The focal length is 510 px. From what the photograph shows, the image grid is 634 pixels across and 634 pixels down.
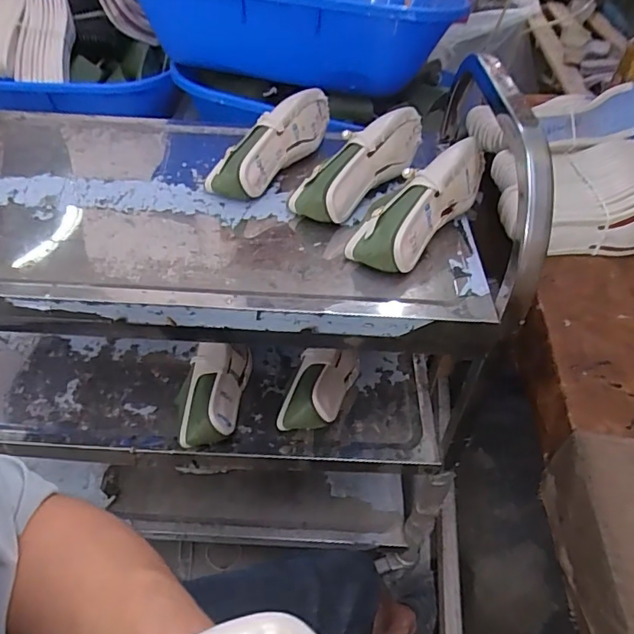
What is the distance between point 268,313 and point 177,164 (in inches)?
13.99

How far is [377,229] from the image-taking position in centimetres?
54.8

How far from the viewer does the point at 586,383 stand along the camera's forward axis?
50.1 centimetres

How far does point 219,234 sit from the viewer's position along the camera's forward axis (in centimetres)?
61.7

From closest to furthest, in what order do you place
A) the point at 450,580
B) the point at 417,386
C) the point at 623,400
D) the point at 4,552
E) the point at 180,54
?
the point at 4,552, the point at 623,400, the point at 417,386, the point at 450,580, the point at 180,54

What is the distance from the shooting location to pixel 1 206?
650 mm

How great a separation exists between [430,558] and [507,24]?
1.380 m

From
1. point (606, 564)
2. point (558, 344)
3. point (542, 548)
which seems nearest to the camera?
point (606, 564)

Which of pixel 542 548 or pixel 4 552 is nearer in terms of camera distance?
pixel 4 552

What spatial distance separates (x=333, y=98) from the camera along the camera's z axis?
889 mm

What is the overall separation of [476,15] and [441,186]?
1379mm

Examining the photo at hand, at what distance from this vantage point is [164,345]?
0.849 meters

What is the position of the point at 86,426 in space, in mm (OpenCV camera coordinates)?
(-341, 162, 748)

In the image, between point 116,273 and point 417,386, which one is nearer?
point 116,273

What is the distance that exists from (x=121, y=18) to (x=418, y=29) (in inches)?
29.77

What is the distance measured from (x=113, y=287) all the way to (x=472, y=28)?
144.1 cm

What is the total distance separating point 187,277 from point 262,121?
0.818 feet

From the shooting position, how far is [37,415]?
0.755m

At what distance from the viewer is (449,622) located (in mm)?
833

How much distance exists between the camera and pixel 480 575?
3.366 feet

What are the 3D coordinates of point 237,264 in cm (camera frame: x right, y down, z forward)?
(-9.1, -6.0, 57.6)

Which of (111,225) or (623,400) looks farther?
(111,225)

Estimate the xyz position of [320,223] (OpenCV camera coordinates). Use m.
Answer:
(0.004, -0.117, 0.633)
